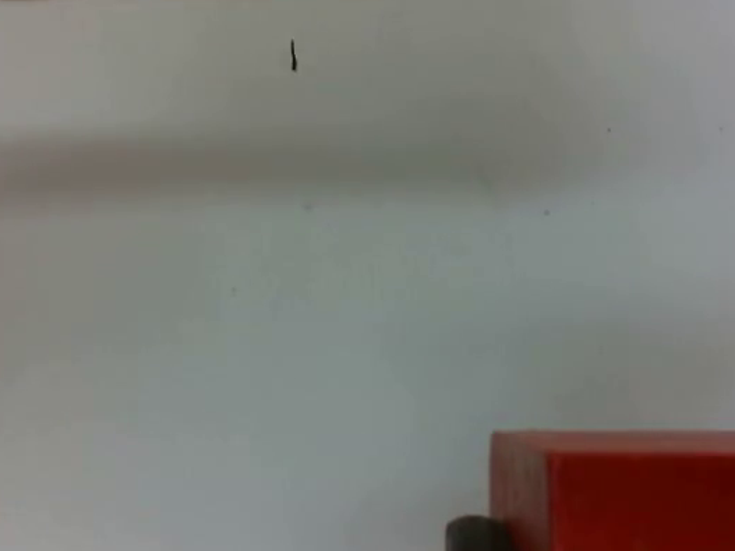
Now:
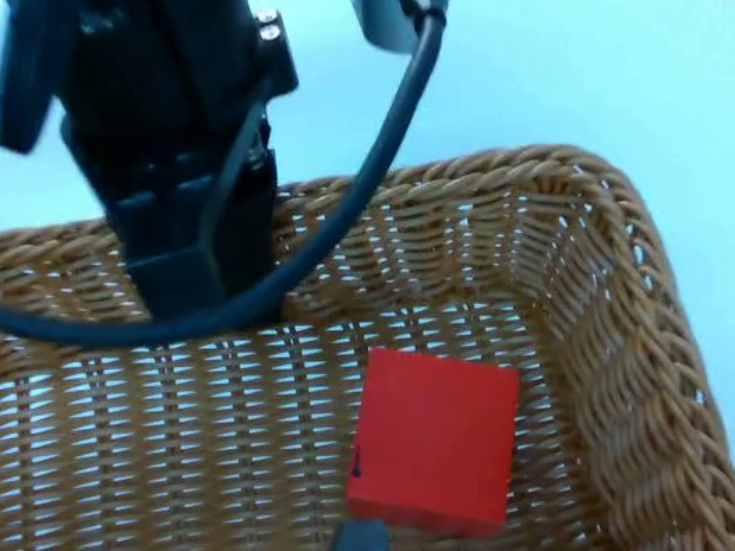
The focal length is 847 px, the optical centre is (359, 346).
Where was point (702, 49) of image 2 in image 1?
out of view
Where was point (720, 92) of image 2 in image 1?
out of view
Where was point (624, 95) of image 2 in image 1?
out of view
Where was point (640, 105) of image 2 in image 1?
out of view
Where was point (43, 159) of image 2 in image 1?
out of view
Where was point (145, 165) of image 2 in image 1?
moved
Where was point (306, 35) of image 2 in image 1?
out of view
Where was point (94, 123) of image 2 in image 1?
moved
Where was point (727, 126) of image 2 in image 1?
out of view
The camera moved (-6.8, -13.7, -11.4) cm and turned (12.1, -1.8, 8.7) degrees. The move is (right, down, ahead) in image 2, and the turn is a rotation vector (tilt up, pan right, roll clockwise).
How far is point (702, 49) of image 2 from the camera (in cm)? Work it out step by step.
Same point in image 1: out of view, so can't triangulate
Depth ≈ 51.7 cm
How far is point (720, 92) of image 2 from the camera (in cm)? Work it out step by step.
Same point in image 1: out of view, so can't triangulate
Depth ≈ 50.5 cm
